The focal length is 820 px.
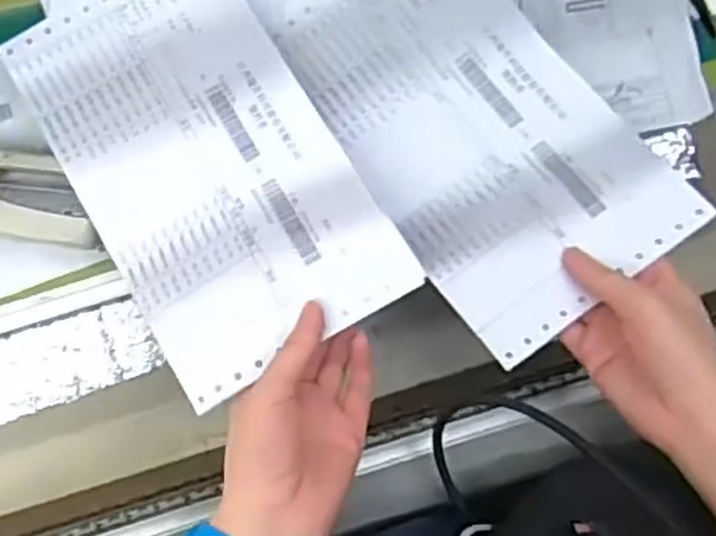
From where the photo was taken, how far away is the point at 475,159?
0.496m

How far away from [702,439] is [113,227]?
0.312 meters

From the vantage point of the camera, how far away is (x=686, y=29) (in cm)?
53.6

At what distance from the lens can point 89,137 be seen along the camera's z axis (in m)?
0.445

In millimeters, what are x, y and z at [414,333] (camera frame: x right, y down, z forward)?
(38, 48, 634)

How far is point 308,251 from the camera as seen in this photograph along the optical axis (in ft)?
1.404

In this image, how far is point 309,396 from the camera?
17.01 inches

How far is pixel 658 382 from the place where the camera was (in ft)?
1.444

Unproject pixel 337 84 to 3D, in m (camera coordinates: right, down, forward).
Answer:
(-0.014, -0.110, 0.489)

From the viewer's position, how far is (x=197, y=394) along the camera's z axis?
0.428 m

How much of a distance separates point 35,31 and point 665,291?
37.4 cm

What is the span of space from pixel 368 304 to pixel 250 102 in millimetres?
132

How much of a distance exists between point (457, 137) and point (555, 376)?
16.9 centimetres

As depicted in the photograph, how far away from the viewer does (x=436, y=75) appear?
49.6 centimetres

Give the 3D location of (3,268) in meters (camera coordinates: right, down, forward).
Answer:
(-0.210, 0.000, 0.458)

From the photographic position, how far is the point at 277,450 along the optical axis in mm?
386
